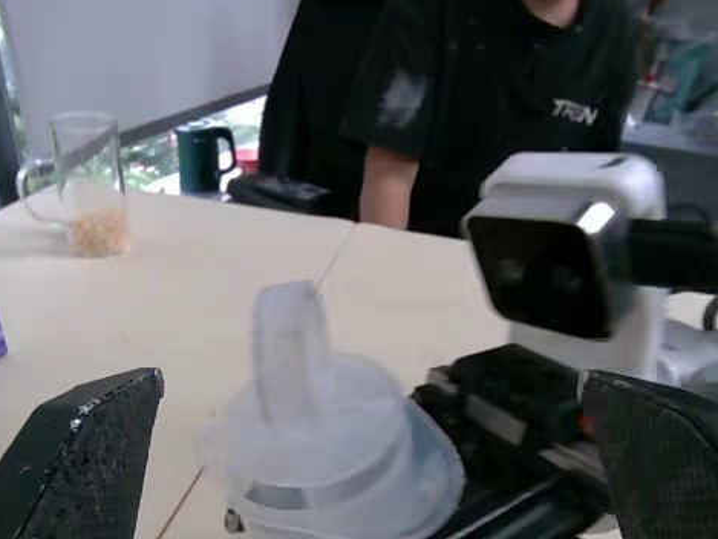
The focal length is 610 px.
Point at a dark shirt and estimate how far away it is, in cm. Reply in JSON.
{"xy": [469, 83], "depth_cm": 88.2}
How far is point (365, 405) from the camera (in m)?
0.124
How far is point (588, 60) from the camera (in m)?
0.872
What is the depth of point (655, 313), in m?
0.159
